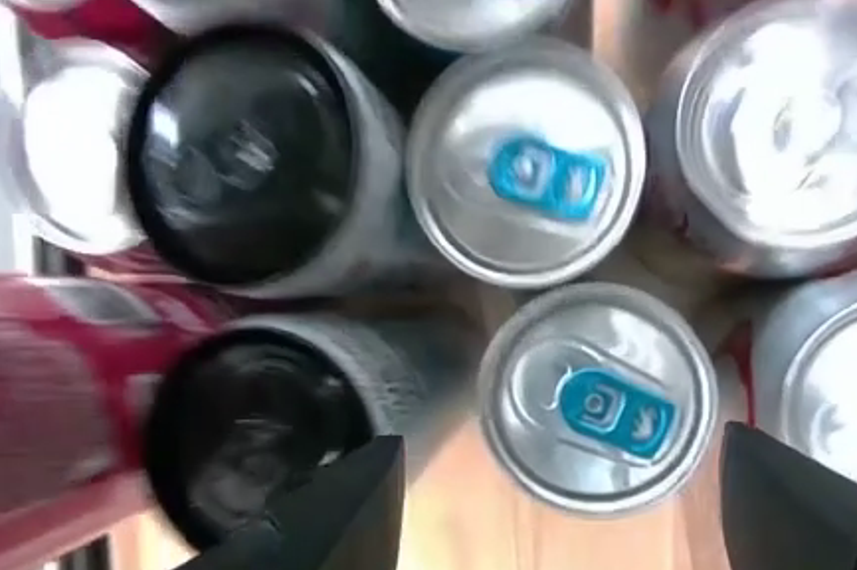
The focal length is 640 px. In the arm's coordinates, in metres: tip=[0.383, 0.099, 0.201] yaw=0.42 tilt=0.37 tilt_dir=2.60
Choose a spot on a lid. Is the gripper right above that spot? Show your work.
Lid: at (596, 371)
Spot straight below the gripper: (552, 435)
Error right in the image ≈ 0.009 m
Error up in the image ≈ 0.015 m
Image right, in the arm's axes = (cos(yaw), sin(yaw)) = (cos(0.42), sin(0.42)) = (0.913, 0.408)
Image up, in the arm's axes = (-sin(yaw), cos(yaw)) = (-0.408, 0.913)
Move = error right × image right + error up × image up = 0.009 × (0.913, 0.408) + 0.015 × (-0.408, 0.913) = (0.002, 0.017) m
Target = tip + move = (0.383, 0.099) + (0.002, 0.017) = (0.385, 0.116) m
Distance to move = √(0.002² + 0.017²) = 0.017 m
Lined up (within 0.02 m)? 0.017 < 0.02, so yes
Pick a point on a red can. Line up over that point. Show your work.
Red can: at (2, 367)
Spot straight below the gripper: (552, 435)
Error right in the image ≈ -0.084 m
Error up in the image ≈ 0.018 m
Image right, in the arm's axes = (cos(yaw), sin(yaw)) = (cos(0.42), sin(0.42)) = (0.913, 0.408)
Image up, in the arm's axes = (-sin(yaw), cos(yaw)) = (-0.408, 0.913)
Move = error right × image right + error up × image up = -0.084 × (0.913, 0.408) + 0.018 × (-0.408, 0.913) = (-0.084, -0.018) m
Target = tip + move = (0.383, 0.099) + (-0.084, -0.018) = (0.299, 0.081) m
Distance to move = √((-0.084)² + (-0.018)²) = 0.086 m
Lined up to begin with (within 0.02 m)? 0.086 ≥ 0.02, so no
